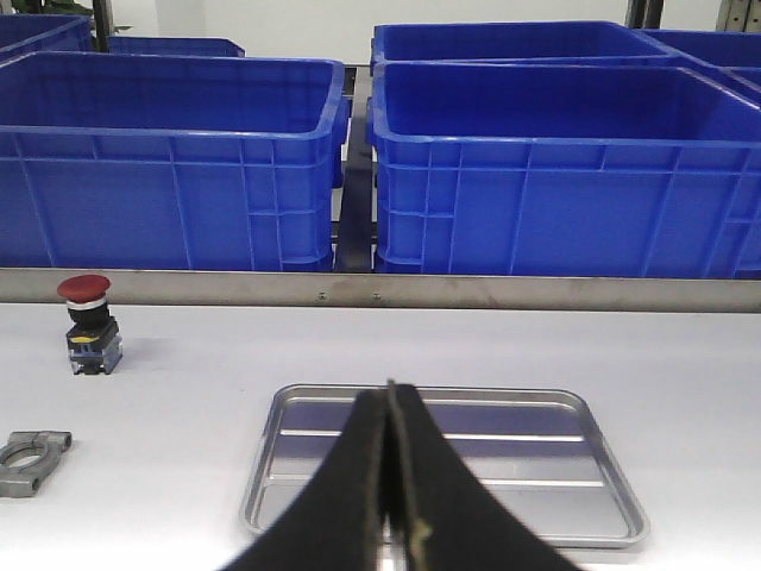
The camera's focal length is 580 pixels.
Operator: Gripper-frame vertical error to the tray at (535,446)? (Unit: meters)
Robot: Down 0.185 meters.
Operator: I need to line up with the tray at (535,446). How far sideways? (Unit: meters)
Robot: Right 0.105 meters.
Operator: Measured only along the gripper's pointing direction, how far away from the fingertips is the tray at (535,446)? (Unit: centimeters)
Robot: 24.3 centimeters.
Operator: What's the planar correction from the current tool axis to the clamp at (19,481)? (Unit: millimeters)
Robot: Left 221 millimeters, then down 173 millimeters.
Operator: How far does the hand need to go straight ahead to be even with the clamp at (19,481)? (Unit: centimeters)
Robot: 19.1 centimeters.
